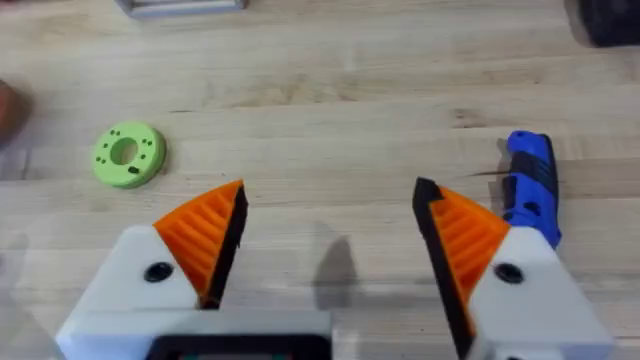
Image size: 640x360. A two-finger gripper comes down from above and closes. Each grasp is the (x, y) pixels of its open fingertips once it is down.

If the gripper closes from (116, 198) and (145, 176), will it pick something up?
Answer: No

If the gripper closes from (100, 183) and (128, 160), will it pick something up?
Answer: Yes

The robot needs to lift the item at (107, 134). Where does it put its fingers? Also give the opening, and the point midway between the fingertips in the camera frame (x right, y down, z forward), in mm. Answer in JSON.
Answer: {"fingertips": [[105, 192], [130, 157]], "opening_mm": 53, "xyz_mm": [-263, 0, 468]}

